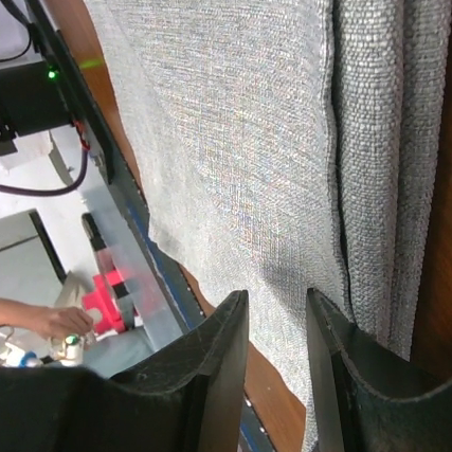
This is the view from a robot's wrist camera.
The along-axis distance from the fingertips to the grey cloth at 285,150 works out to 16 mm.
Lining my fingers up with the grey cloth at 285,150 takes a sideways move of 3 mm right.
